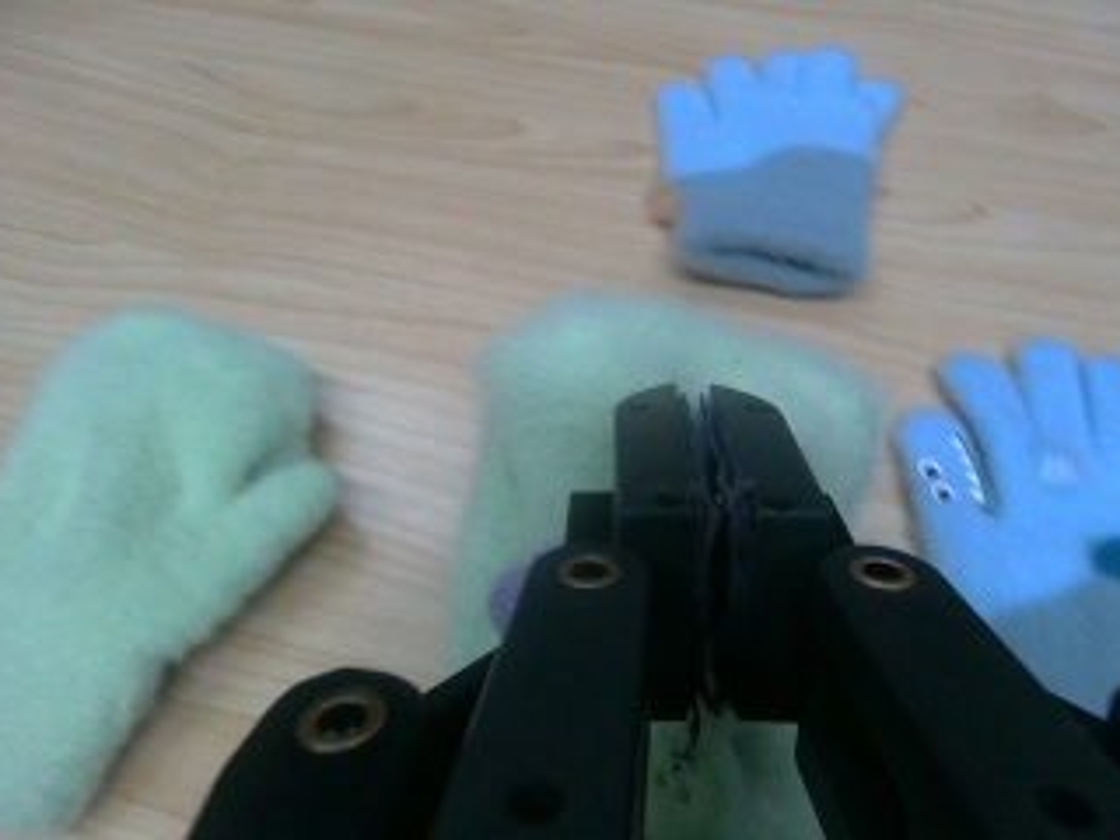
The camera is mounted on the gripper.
Query: will need to grip the grey cuff, how wide is it
[A] 11.9 centimeters [B] 5.5 centimeters
Result: B
Query: Which is at a greater distance from the camera, the blue glove at [1065, 481] or the grey cuff?
[A] the grey cuff [B] the blue glove
Result: A
